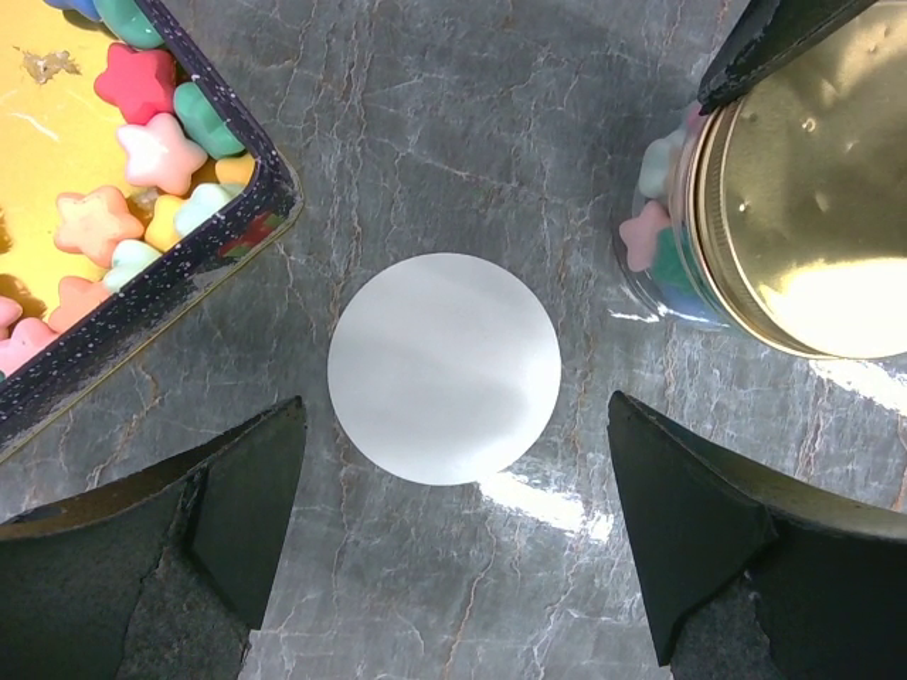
Relative to the camera, the shiny gold metal lid at x=801, y=177 sits at a depth of 127 mm.
With the gripper as reference, the shiny gold metal lid at x=801, y=177 sits to the right.
The gripper's remaining advance to be level with the white disc is 39 mm.
The left/right gap between the gripper fingers and the white disc measures 4 mm to the left.
